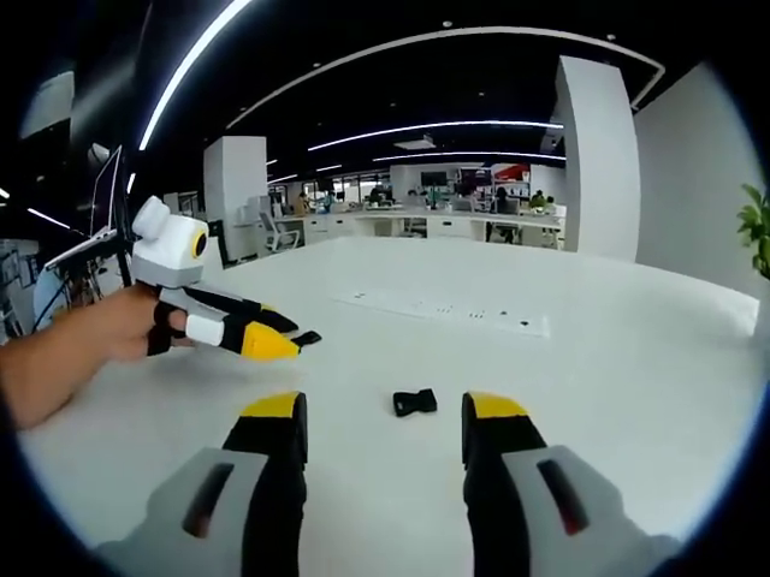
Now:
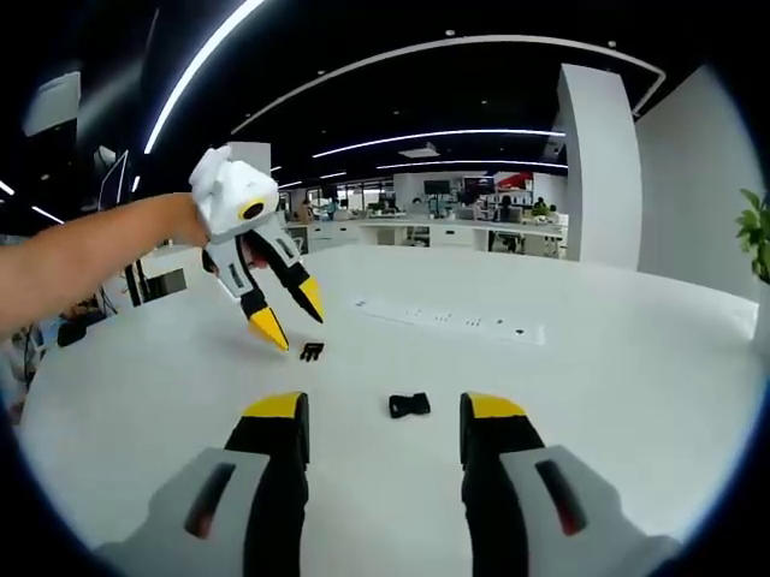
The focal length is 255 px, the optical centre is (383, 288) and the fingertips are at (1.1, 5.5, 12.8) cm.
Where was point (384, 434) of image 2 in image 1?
[386, 432]
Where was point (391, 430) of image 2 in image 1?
[394, 428]
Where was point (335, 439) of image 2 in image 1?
[335, 438]
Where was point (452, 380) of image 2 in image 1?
[457, 374]
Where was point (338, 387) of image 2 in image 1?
[338, 383]
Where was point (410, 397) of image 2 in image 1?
[416, 393]
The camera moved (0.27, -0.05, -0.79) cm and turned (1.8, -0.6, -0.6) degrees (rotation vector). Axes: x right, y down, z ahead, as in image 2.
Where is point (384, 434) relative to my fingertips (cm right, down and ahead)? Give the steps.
Same point in image 1: (386, 432)
Lens distortion: too large to triangulate
Estimated depth ≈ 15.2 cm
Right of the camera ≈ 0.1 cm
Down from the camera ≈ 9.9 cm
From the fingertips = (right, down, depth) − fingertips = (0.1, 9.9, 15.2) − (1.1, 5.5, 12.8) = (-1.0, 4.4, 2.4) cm
Between the fingers? no
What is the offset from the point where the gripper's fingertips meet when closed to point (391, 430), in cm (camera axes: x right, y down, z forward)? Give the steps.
Same point in image 1: (394, 428)
Lens distortion: too large to triangulate
Estimated depth ≈ 15.5 cm
Right of the camera ≈ 0.5 cm
Down from the camera ≈ 9.8 cm
From the fingertips = (right, down, depth) − fingertips = (0.5, 9.8, 15.5) − (1.1, 5.5, 12.8) = (-0.6, 4.3, 2.7) cm
Between the fingers? no
